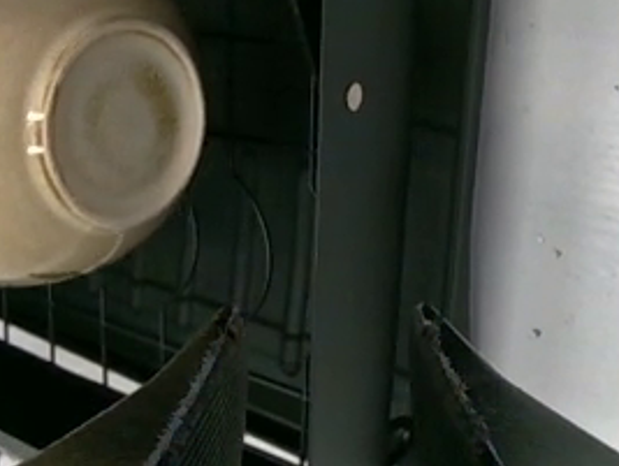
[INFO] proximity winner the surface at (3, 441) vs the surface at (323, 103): The surface at (323, 103).
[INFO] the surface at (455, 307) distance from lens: 31.0 cm.
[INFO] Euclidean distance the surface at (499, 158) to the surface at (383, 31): 8.9 cm.
